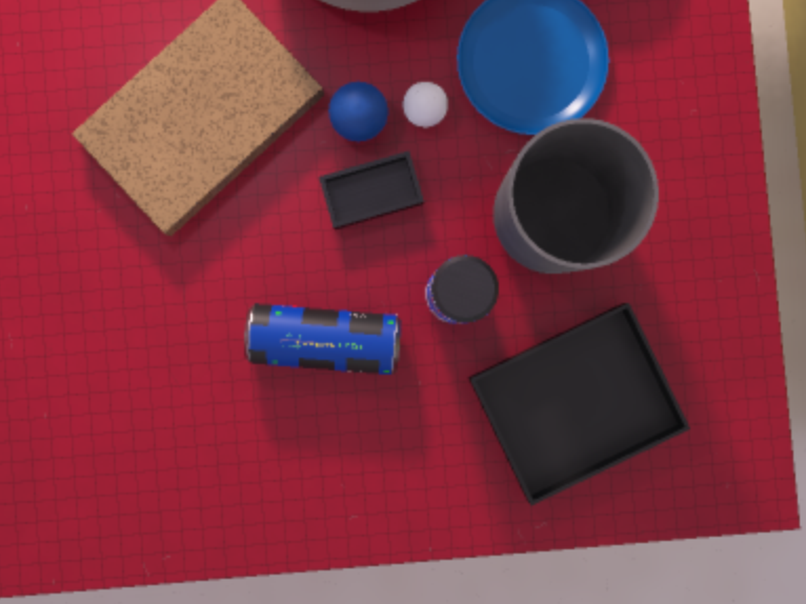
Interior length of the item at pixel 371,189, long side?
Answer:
7.6cm.
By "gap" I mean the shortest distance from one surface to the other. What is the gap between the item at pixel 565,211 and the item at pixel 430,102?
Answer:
7.7cm.
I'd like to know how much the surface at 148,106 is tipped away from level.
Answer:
0°.
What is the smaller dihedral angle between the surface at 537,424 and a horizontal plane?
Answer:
0°.
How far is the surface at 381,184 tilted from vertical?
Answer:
90°.
